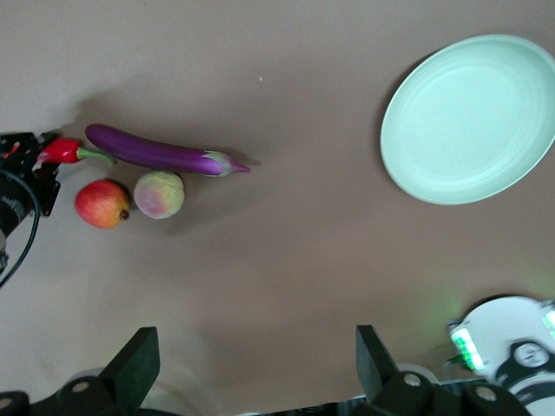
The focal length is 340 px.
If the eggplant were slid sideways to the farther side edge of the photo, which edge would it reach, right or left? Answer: Right.
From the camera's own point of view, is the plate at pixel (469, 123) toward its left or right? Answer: Right.
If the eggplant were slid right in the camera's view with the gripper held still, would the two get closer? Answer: Yes.
